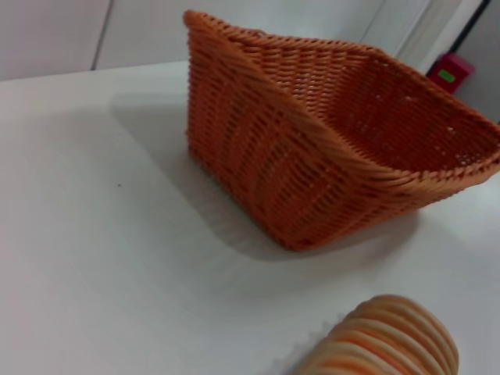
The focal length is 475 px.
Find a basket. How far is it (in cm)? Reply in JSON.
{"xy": [258, 156], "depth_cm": 30.1}
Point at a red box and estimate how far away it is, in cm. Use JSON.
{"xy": [449, 72], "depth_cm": 249.5}
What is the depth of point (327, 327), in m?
0.280
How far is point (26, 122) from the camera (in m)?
0.318
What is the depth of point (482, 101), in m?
2.496
